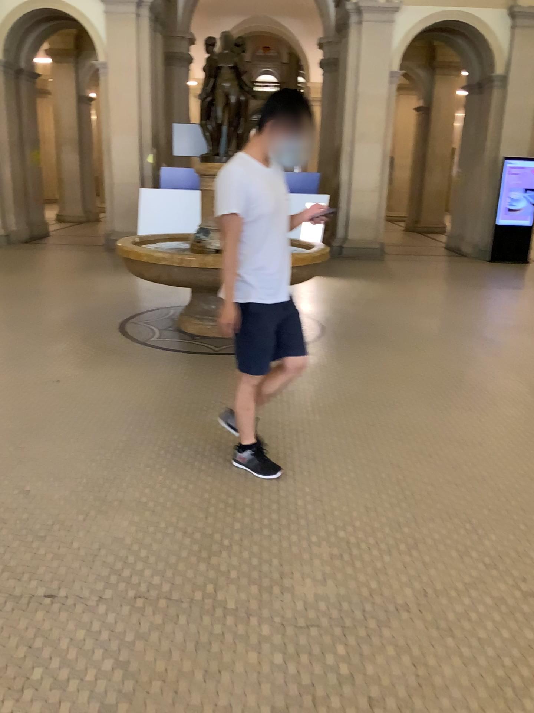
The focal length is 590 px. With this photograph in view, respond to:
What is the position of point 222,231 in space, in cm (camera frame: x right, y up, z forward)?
(-19, 50, 243)

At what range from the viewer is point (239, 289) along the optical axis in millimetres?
2607

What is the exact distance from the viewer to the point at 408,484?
287 cm

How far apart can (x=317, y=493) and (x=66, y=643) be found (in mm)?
1284

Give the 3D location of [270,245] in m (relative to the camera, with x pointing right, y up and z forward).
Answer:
(0.01, 0.48, 2.61)

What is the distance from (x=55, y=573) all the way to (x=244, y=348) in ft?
3.88

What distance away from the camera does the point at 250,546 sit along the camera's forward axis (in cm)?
237

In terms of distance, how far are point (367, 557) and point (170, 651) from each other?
852 mm

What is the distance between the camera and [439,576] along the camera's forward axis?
7.28 ft

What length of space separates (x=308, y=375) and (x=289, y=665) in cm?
263

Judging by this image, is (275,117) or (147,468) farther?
(147,468)

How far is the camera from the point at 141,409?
3.68 m

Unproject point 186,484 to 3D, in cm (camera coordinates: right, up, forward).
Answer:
(-39, -62, 282)

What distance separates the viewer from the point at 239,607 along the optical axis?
203cm

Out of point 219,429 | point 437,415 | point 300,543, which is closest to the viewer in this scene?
point 300,543

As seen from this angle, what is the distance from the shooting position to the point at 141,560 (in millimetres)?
2260

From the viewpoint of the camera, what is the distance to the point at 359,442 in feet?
10.9

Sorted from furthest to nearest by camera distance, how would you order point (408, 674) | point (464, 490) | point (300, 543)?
point (464, 490), point (300, 543), point (408, 674)

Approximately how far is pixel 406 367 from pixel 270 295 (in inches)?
86.6

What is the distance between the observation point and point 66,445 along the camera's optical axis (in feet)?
10.4

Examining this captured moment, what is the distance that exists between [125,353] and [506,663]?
3.53 meters

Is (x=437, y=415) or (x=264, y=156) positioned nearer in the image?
(x=264, y=156)

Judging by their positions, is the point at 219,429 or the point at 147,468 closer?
the point at 147,468
